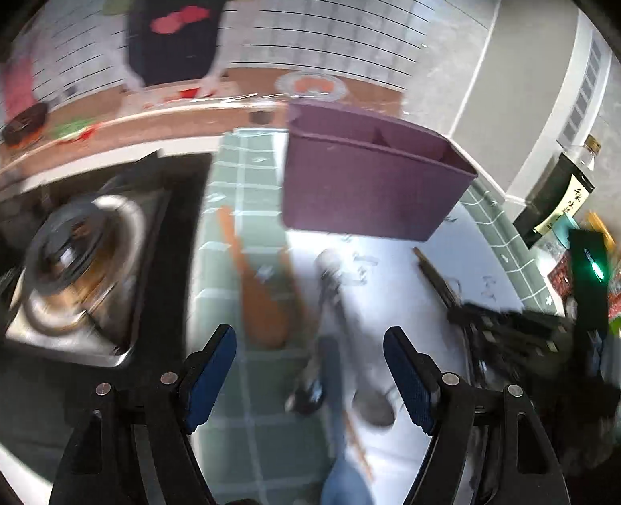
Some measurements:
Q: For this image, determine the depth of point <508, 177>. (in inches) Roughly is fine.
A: Roughly 12 in.
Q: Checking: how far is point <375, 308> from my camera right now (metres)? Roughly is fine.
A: 0.21 m.
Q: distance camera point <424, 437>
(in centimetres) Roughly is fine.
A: I'd estimate 13 cm.
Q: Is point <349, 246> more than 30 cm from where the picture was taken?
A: No.
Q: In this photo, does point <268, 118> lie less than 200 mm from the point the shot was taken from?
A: No.
